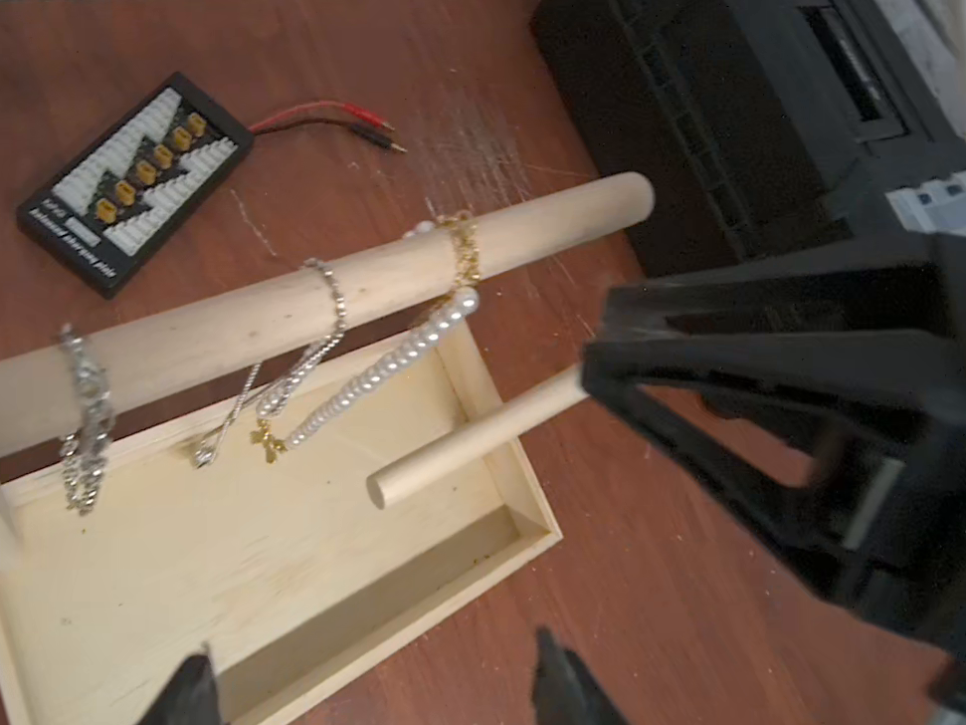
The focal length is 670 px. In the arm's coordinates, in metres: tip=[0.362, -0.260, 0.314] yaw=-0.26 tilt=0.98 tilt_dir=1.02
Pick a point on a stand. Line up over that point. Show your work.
Stand: pixel (187, 325)
Spot straight below the gripper: (153, 648)
Error right in the picture ≈ -0.028 m, ignoring height (the point only appears right of the landing spot because of the viewpoint)
Error up in the picture ≈ 0.066 m
Picture right, in the arm's axes = (cos(yaw), sin(yaw)) = (cos(-0.26), sin(-0.26)) = (0.966, -0.257)
Picture up, in the arm's axes = (-sin(yaw), cos(yaw)) = (0.257, 0.966)
Move = error right × picture right + error up × picture up = -0.028 × (0.966, -0.257) + 0.066 × (0.257, 0.966) = (-0.010, 0.071) m
Target = tip + move = (0.362, -0.260) + (-0.010, 0.071) = (0.352, -0.189) m
Length of the move = √((-0.010)² + 0.071²) = 0.072 m
Lined up to begin with (within 0.02 m)? 0.072 ≥ 0.02, so no
